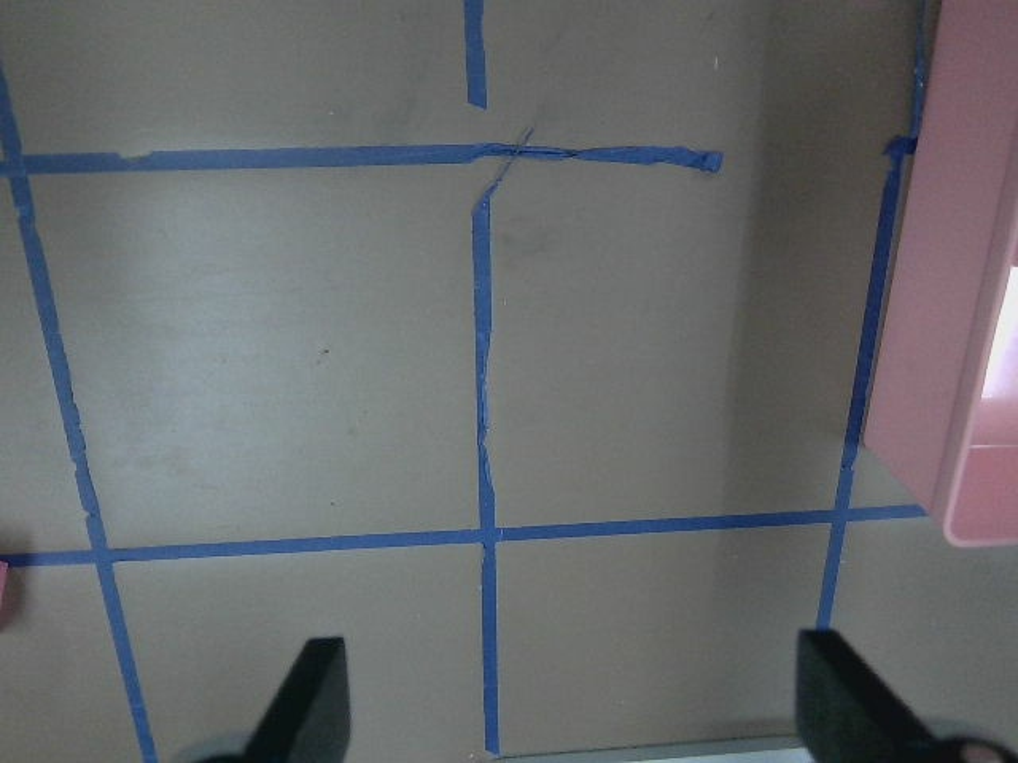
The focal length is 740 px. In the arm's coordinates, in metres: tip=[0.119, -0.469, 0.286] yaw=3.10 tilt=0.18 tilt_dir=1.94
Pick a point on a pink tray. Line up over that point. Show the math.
Pink tray: pixel (942, 425)
Where the gripper would land: (496, 344)
Error right in the image ≈ 0.234 m
Error up in the image ≈ -0.036 m
Image right, in the arm's axes = (cos(yaw), sin(yaw)) = (cos(3.10), sin(3.10)) = (-0.999, 0.042)
Image up, in the arm's axes = (-sin(yaw), cos(yaw)) = (-0.042, -0.999)
Move = error right · image right + error up · image up = 0.234 · (-0.999, 0.042) + (-0.036) · (-0.042, -0.999) = (-0.232, 0.046) m
Goal = tip + move = (0.119, -0.469) + (-0.232, 0.046) = (-0.113, -0.423) m
Length of the move = √((-0.232)² + 0.046²) = 0.237 m
Lined up before the move (within 0.02 m)? 0.237 ≥ 0.02, so no
